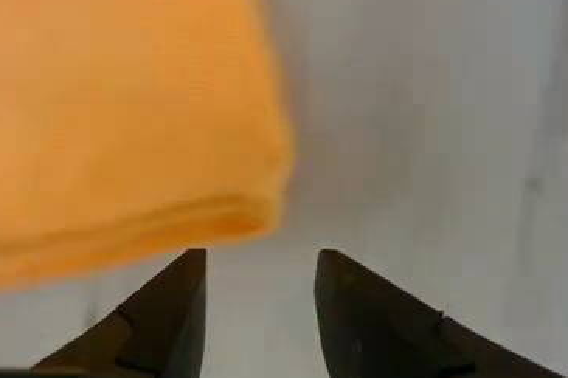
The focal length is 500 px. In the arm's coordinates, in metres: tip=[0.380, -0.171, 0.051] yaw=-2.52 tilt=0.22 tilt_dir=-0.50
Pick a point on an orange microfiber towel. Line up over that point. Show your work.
Orange microfiber towel: at (2, 123)
Where the gripper would land: (266, 224)
Error right in the image ~ -0.085 m
Error up in the image ~ 0.033 m
Image right, in the arm's axes = (cos(yaw), sin(yaw)) = (cos(-2.52), sin(-2.52)) = (-0.813, -0.582)
Image up, in the arm's axes = (-sin(yaw), cos(yaw)) = (0.582, -0.813)
Move = error right * image right + error up * image up = -0.085 * (-0.813, -0.582) + 0.033 * (0.582, -0.813) = (0.088, 0.023) m
Goal = tip + move = (0.380, -0.171) + (0.088, 0.023) = (0.468, -0.148) m
Distance to move = sqrt(0.088**2 + 0.023**2) = 0.091 m
Lined up before the move (within 0.02 m)? 0.091 >= 0.02, so no
